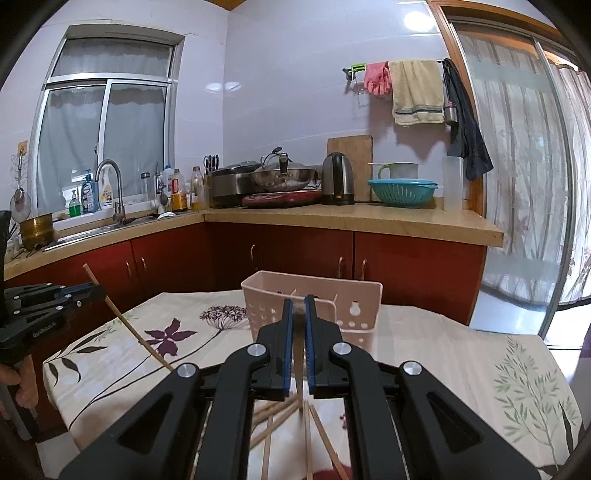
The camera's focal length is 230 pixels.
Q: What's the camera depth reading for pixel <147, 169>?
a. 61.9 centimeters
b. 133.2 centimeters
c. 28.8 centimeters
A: b
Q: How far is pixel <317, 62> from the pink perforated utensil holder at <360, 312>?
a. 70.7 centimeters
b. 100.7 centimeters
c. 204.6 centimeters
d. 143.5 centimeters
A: d
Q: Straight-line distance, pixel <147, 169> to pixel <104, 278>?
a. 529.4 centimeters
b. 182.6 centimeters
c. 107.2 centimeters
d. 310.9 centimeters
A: c
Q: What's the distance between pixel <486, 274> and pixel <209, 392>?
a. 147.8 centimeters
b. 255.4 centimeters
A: a
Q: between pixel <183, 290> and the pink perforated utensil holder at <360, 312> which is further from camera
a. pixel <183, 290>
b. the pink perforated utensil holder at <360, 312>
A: a
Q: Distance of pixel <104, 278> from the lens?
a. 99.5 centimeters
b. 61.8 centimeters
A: b
